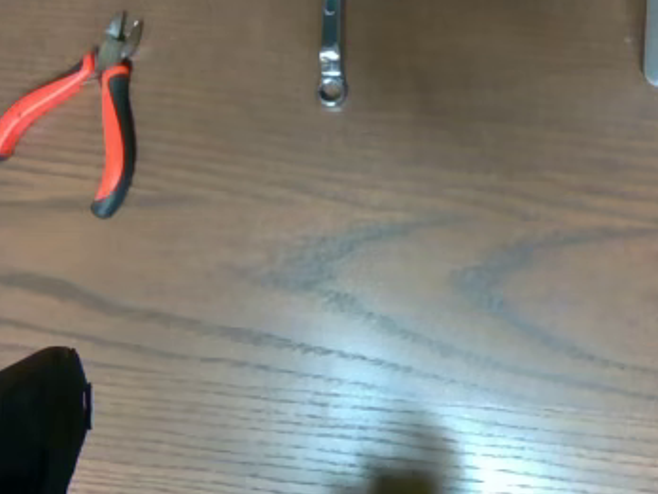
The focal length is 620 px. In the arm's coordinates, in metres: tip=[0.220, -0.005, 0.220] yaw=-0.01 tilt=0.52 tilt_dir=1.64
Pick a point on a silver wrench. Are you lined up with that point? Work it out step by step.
Silver wrench: at (333, 86)
Going straight down, the gripper lands at: (404, 259)
Error right in the image ≈ -0.039 m
Error up in the image ≈ 0.093 m
Image right, in the arm's axes = (cos(yaw), sin(yaw)) = (cos(-0.01), sin(-0.01)) = (1.000, -0.010)
Image up, in the arm's axes = (-sin(yaw), cos(yaw)) = (0.010, 1.000)
Move = error right · image right + error up · image up = -0.039 · (1.000, -0.010) + 0.093 · (0.010, 1.000) = (-0.038, 0.093) m
New position = tip + move = (0.220, -0.005) + (-0.038, 0.093) = (0.182, 0.088) m
Distance to move = √((-0.038)² + 0.093²) = 0.100 m
Lined up (within 0.02 m)? 0.100 ≥ 0.02, so no
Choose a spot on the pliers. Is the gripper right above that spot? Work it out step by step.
Pliers: at (103, 65)
Going straight down, the gripper lands at: (404, 259)
Error right in the image ≈ -0.166 m
Error up in the image ≈ 0.104 m
Image right, in the arm's axes = (cos(yaw), sin(yaw)) = (cos(-0.01), sin(-0.01)) = (1.000, -0.010)
Image up, in the arm's axes = (-sin(yaw), cos(yaw)) = (0.010, 1.000)
Move = error right · image right + error up · image up = -0.166 · (1.000, -0.010) + 0.104 · (0.010, 1.000) = (-0.165, 0.106) m
New position = tip + move = (0.220, -0.005) + (-0.165, 0.106) = (0.055, 0.101) m
Distance to move = √((-0.165)² + 0.106²) = 0.196 m
Lined up (within 0.02 m)? 0.196 ≥ 0.02, so no
